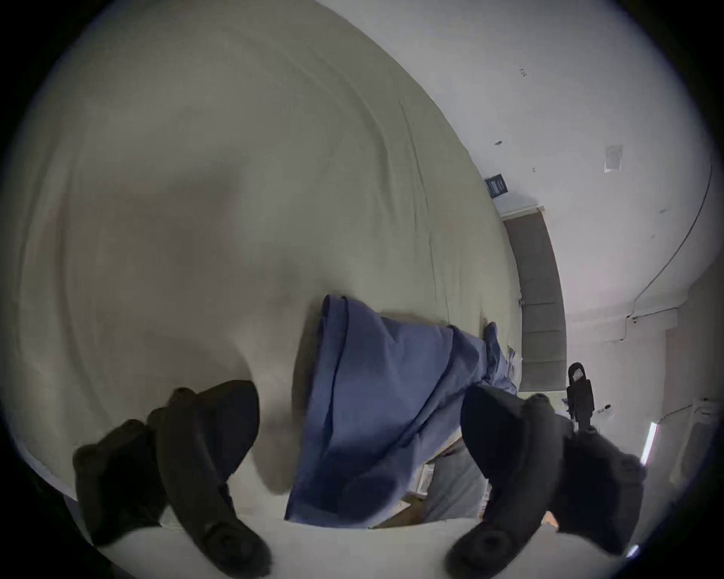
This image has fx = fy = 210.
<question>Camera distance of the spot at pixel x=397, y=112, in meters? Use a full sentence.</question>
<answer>From the viewpoint of this photo, the spot at pixel x=397, y=112 is 0.287 m away.</answer>
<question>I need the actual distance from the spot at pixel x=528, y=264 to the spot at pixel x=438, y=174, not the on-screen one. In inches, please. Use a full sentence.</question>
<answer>A straight line from the spot at pixel x=528, y=264 to the spot at pixel x=438, y=174 would be 43.3 in long.</answer>
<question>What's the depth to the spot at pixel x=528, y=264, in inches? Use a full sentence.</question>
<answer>The z-distance from the camera to the spot at pixel x=528, y=264 is 40.9 in.</answer>
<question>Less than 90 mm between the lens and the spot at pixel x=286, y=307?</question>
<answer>nope</answer>
